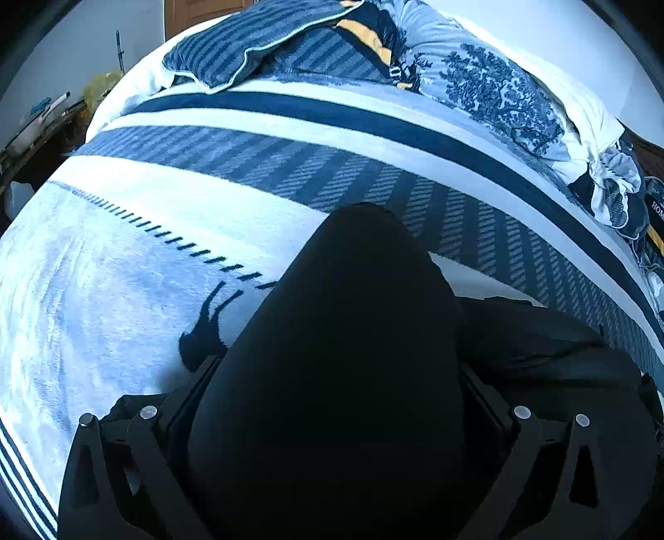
Give an estimate of the distance between the black garment at (353, 332) and the surface at (120, 233). A rough figure will do.
Answer: Straight-line distance, the black garment at (353, 332) to the surface at (120, 233): 20 cm.
Give an estimate of the distance between the blanket at (124, 290) and the surface at (247, 220). A rough figure will do.
Answer: Straight-line distance, the blanket at (124, 290) to the surface at (247, 220): 10 cm.
Give an estimate of the distance between the surface at (409, 416) and the surface at (501, 182). A rough figure will do.
Answer: Straight-line distance, the surface at (409, 416) to the surface at (501, 182): 34 cm.
Give an estimate of the distance between the surface at (162, 229) and the surface at (466, 98). A rough figure will do.
Answer: Straight-line distance, the surface at (162, 229) to the surface at (466, 98): 63 cm.
